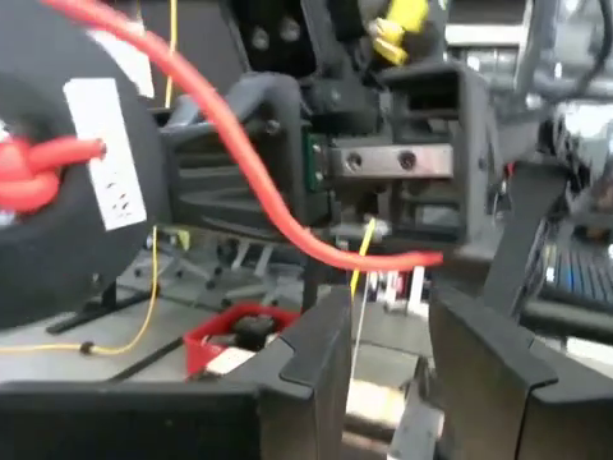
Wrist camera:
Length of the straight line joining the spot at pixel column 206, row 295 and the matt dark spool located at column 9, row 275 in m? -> 3.1 metres
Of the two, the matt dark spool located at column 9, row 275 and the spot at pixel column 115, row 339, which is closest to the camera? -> The matt dark spool located at column 9, row 275
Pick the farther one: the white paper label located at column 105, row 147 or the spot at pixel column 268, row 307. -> The spot at pixel column 268, row 307
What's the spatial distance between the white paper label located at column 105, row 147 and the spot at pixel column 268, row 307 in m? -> 2.5 metres
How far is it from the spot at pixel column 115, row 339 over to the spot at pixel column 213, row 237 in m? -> 2.5 metres
